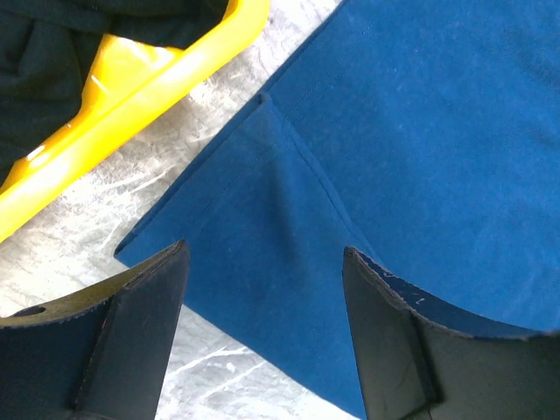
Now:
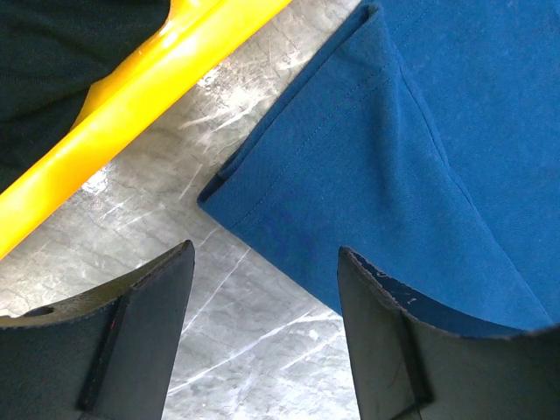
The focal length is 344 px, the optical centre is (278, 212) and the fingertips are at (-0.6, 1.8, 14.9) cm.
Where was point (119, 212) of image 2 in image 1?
[45, 259]
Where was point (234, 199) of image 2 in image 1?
[147, 251]
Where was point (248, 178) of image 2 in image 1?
[158, 234]
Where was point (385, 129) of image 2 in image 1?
[282, 194]
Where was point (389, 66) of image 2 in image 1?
[281, 143]
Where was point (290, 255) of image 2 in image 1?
[202, 298]
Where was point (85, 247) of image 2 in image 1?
[13, 288]
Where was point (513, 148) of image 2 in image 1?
[413, 206]
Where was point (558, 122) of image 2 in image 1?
[454, 183]
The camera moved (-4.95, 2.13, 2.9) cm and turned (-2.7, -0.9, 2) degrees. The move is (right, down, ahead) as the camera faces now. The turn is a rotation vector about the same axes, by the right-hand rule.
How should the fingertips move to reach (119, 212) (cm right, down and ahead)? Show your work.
Match in image 1: (45, 259)
Lens distortion: small
Corrected for the turn = (45, 259) rotated by (2.7, 0.9, -2) degrees = (56, 250)
Disparity in x = 56 − 119 = -63 px
Pixels from centre = 56 − 278 = -222 px
Depth = (focal length × move right − pixels from centre × move ahead) / disparity = (344 × (-4.95) − (-222) × 2.9) / (-63) = (-1702.8 − (-643.8)) / (-63) = -1059 / (-63) = 16.8 cm
Right of the camera = (x − centre x) × depth / focal length = (119 − 278) × 16.8 / 344 = -7.8 cm
Down from the camera = (y − centre y) × depth / focal length = (212 − 212) × 16.8 / 344 = 0.0 cm
From the fingertips = (right, down, depth) − fingertips = (-7.8, 0.0, 16.8) − (-0.6, 1.8, 14.9) = (-7.2, -1.8, 1.9) cm
If I closed now, would that point be between the fingertips? no
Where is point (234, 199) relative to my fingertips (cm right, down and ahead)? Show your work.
Match in image 1: (147, 251)
Lens distortion: small
Corrected for the turn = (147, 251) rotated by (2.7, 0.9, -2) degrees = (155, 239)
Disparity in x = 155 − 234 = -79 px
Pixels from centre = 155 − 278 = -123 px
Depth = (focal length × move right − pixels from centre × move ahead) / disparity = (344 × (-4.95) − (-123) × 2.9) / (-79) = (-1702.8 − (-356.7)) / (-79) = -1346.1 / (-79) = 17.0 cm
Right of the camera = (x − centre x) × depth / focal length = (234 − 278) × 17.0 / 344 = -2.2 cm
Down from the camera = (y − centre y) × depth / focal length = (199 − 212) × 17.0 / 344 = -0.6 cm
From the fingertips = (right, down, depth) − fingertips = (-2.2, -0.6, 17.0) − (-0.6, 1.8, 14.9) = (-1.6, -2.4, 2.1) cm
If I closed now, would that point be between the fingertips? no
